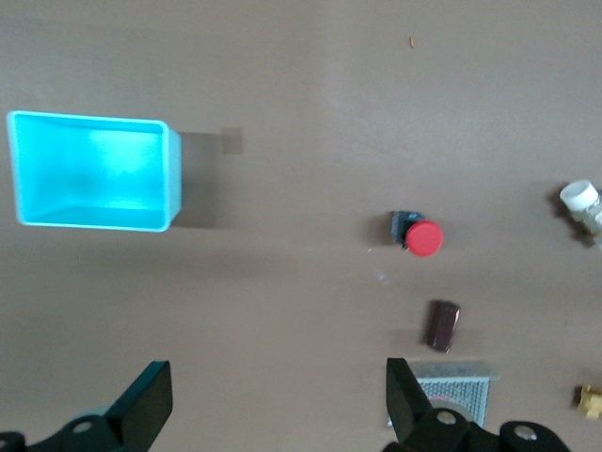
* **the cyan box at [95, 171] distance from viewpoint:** 424 mm
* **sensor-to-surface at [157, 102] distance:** 407 mm
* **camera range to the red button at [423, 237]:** 394 mm
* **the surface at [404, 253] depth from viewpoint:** 463 mm
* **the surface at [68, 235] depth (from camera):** 436 mm
